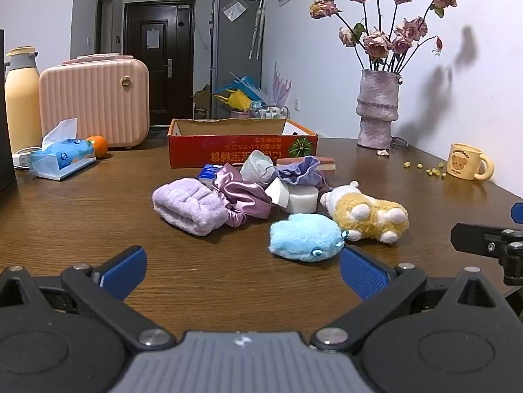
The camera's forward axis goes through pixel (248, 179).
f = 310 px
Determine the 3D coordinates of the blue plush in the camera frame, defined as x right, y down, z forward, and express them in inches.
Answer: [2.7, 2.7, 12.7]
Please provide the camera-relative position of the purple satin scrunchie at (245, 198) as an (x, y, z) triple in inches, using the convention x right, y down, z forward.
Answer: [0.0, 1.3, 16.2]
